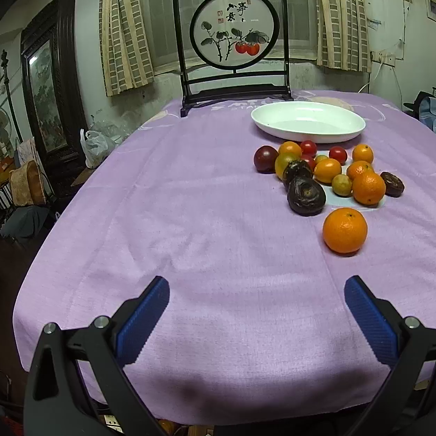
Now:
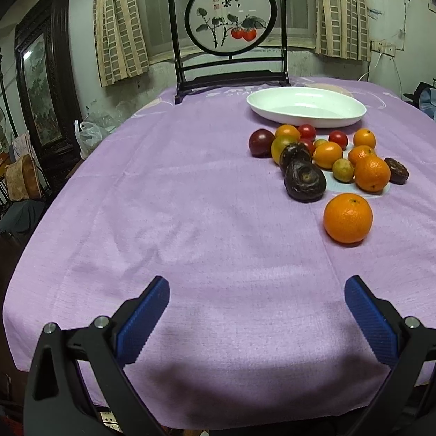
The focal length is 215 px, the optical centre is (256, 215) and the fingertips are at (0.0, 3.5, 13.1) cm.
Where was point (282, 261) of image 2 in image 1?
[285, 269]
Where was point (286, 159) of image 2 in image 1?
[289, 175]
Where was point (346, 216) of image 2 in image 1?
[342, 229]
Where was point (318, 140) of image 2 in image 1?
[319, 156]
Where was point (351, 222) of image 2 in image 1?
[347, 234]
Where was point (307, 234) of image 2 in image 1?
[308, 245]
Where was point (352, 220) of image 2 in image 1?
[348, 232]
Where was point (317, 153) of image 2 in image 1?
[318, 169]
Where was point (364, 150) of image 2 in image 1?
[362, 165]
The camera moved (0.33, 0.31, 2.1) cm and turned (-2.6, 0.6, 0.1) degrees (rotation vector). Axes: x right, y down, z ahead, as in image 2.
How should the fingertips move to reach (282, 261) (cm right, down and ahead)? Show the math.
Match in image 1: (285, 269)
Lens distortion: small
Corrected for the turn = (285, 269) rotated by (2.6, -0.6, -0.1) degrees = (283, 259)
Shift in y = 259 − 261 = -2 px, too small to triangulate
Depth ≈ 17.3 cm
Right of the camera = (x − centre x) × depth ÷ focal length = (282 − 256) × 17.3 ÷ 215 = 2.1 cm
Down from the camera = (y − centre y) × depth ÷ focal length = (261 − 215) × 17.3 ÷ 215 = 3.7 cm
From the fingertips = (right, down, depth) − fingertips = (2.1, 3.7, 17.3) − (0.0, 3.5, 13.1) = (2.1, 0.2, 4.2) cm
Is that point where the fingertips would close? no
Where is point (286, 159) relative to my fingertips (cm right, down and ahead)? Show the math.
Match in image 1: (289, 175)
Lens distortion: small
Corrected for the turn = (289, 175) rotated by (2.6, -0.6, -0.1) degrees = (287, 165)
Shift in y = 165 − 159 = 6 px, too small to triangulate
Depth ≈ 23.2 cm
Right of the camera ≈ 3.4 cm
Down from the camera ≈ -6.3 cm
From the fingertips = (right, down, depth) − fingertips = (3.4, -6.3, 23.2) − (0.0, 3.5, 13.1) = (3.4, -9.8, 10.1) cm
Is that point where the fingertips would close? no
